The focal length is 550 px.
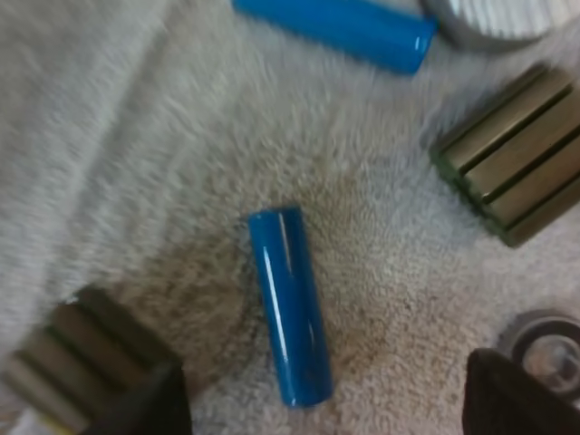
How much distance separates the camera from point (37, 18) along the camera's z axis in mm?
183

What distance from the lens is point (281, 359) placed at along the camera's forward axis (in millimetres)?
170

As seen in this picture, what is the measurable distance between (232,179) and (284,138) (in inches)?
0.85

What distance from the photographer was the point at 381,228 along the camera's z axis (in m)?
0.179

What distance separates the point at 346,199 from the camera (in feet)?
0.586

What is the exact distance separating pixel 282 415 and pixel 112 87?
122 millimetres

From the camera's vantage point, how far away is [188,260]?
184 mm

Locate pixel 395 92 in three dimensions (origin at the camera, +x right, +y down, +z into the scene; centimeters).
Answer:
(3.0, -4.3, 17.6)

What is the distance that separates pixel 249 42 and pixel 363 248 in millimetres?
76

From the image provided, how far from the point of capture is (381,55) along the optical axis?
16.6 centimetres

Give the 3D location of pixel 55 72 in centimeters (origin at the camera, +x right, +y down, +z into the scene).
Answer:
(-8.1, -5.1, 18.3)

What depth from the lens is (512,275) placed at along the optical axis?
17.7 centimetres

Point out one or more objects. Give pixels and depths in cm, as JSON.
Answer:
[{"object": "mat", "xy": [137, 136], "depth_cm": 18.2}, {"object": "ribbed block", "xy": [77, 348], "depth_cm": 15.8}]

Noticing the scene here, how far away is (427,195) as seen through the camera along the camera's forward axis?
177 millimetres

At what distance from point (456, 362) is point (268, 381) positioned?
6.2 cm
